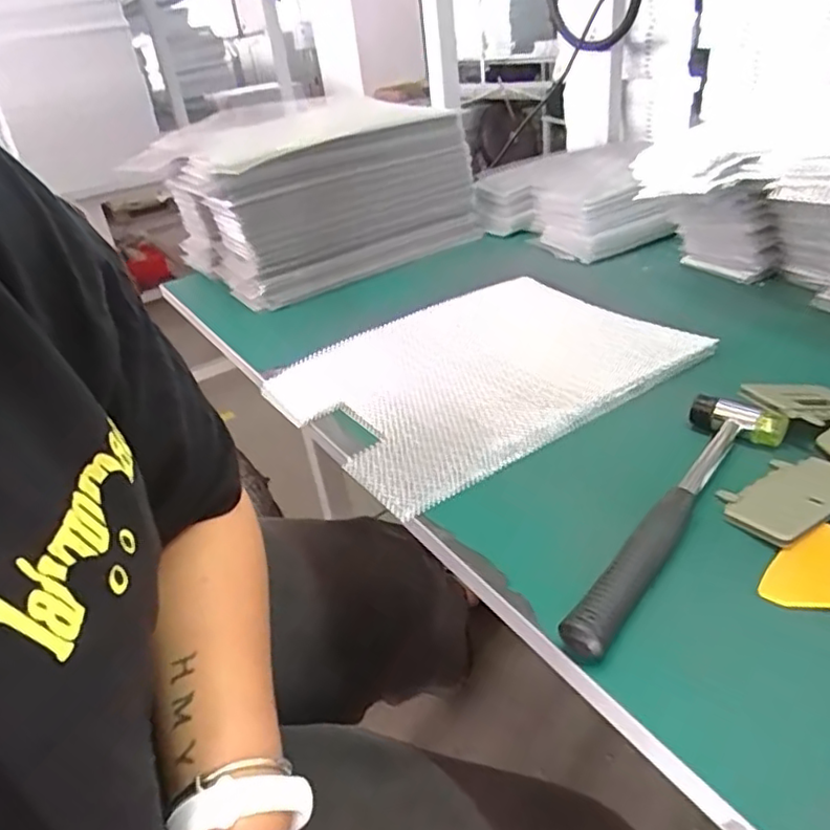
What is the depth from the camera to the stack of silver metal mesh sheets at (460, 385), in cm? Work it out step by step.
Edge pixels: (393, 515), (716, 338)
Actual size parallel to the image plane ≈ 33.9 cm
Size in pixels = sqrt((716 - 393)^2 + (515 - 338)^2) = 368 px
Focal length ≈ 660 px
Distance = focal length * actual size / size in pixels = 660 * 33.9 / 368 = 60.8 cm
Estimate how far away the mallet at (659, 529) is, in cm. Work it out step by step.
Edge pixels: (763, 406), (563, 648)
Actual size parallel to the image plane ≈ 19.0 cm
Size in pixels = sqrt((763 - 563)^2 + (648 - 406)^2) = 314 px
Distance = focal length * actual size / size in pixels = 660 * 19.0 / 314 = 39.9 cm
